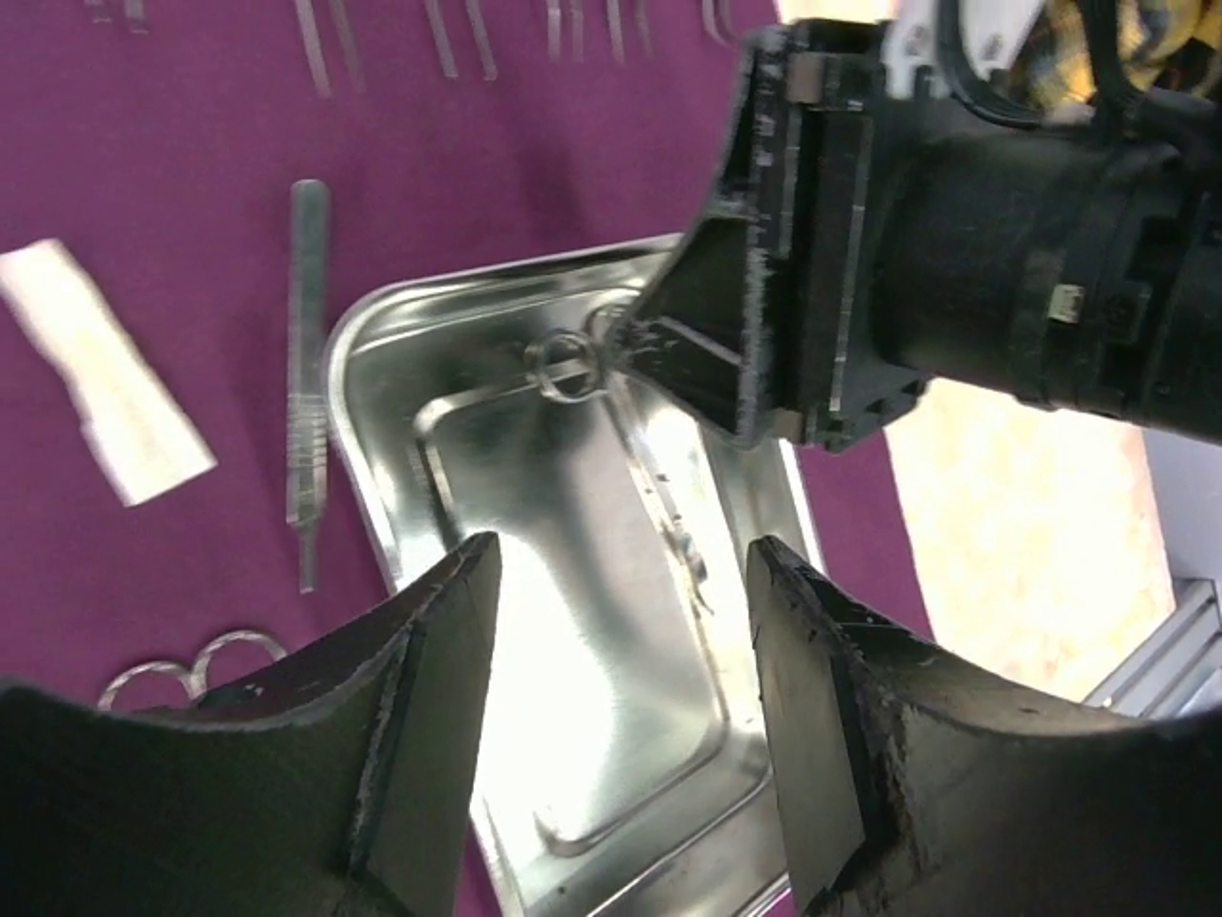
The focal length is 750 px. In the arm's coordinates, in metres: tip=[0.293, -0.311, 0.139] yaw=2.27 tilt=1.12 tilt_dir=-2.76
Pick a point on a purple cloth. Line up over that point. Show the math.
Purple cloth: pixel (159, 148)
Spot straight below the gripper: (433, 564)
Gap right in the image ≈ -0.090 m
Gap up in the image ≈ 0.119 m
Image right, in the arm's axes = (cos(yaw), sin(yaw)) = (cos(2.27), sin(2.27)) = (-0.644, 0.765)
Image up, in the arm's axes = (-sin(yaw), cos(yaw)) = (-0.765, -0.644)
Move = gap right × image right + gap up × image up = -0.090 × (-0.644, 0.765) + 0.119 × (-0.765, -0.644) = (-0.033, -0.145) m
New position = tip + move = (0.293, -0.311) + (-0.033, -0.145) = (0.260, -0.456) m
Length of the move = √((-0.033)² + (-0.145)²) = 0.149 m
Lined up before moving (within 0.02 m)? 0.149 ≥ 0.02, so no
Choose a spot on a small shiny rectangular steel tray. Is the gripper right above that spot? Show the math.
Small shiny rectangular steel tray: pixel (625, 801)
Spot straight below the gripper: (433, 564)
Gap right in the image ≈ 0.081 m
Gap up in the image ≈ -0.090 m
Image right, in the arm's axes = (cos(yaw), sin(yaw)) = (cos(2.27), sin(2.27)) = (-0.644, 0.765)
Image up, in the arm's axes = (-sin(yaw), cos(yaw)) = (-0.765, -0.644)
Move = gap right × image right + gap up × image up = 0.081 × (-0.644, 0.765) + (-0.090) × (-0.765, -0.644) = (0.017, 0.120) m
New position = tip + move = (0.293, -0.311) + (0.017, 0.120) = (0.310, -0.191) m
Length of the move = √(0.017² + 0.120²) = 0.121 m
Lined up (within 0.02 m)? 0.121 ≥ 0.02, so no
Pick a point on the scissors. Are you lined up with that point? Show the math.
Scissors: pixel (159, 667)
Spot straight below the gripper: (433, 564)
Gap right in the image ≈ -0.078 m
Gap up in the image ≈ -0.029 m
Image right, in the arm's axes = (cos(yaw), sin(yaw)) = (cos(2.27), sin(2.27)) = (-0.644, 0.765)
Image up, in the arm's axes = (-sin(yaw), cos(yaw)) = (-0.765, -0.644)
Move = gap right × image right + gap up × image up = -0.078 × (-0.644, 0.765) + (-0.029) × (-0.765, -0.644) = (0.072, -0.041) m
New position = tip + move = (0.293, -0.311) + (0.072, -0.041) = (0.365, -0.352) m
Length of the move = √(0.072² + (-0.041)²) = 0.083 m
Lined up (within 0.02 m)? 0.083 ≥ 0.02, so no
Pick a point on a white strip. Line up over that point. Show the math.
White strip: pixel (142, 438)
Spot straight below the gripper: (433, 564)
Gap right in the image ≈ -0.087 m
Gap up in the image ≈ 0.034 m
Image right, in the arm's axes = (cos(yaw), sin(yaw)) = (cos(2.27), sin(2.27)) = (-0.644, 0.765)
Image up, in the arm's axes = (-sin(yaw), cos(yaw)) = (-0.765, -0.644)
Move = gap right × image right + gap up × image up = -0.087 × (-0.644, 0.765) + 0.034 × (-0.765, -0.644) = (0.030, -0.088) m
New position = tip + move = (0.293, -0.311) + (0.030, -0.088) = (0.323, -0.399) m
Length of the move = √(0.030² + (-0.088)²) = 0.093 m
Lined up before moving (within 0.02 m)? 0.093 ≥ 0.02, so no
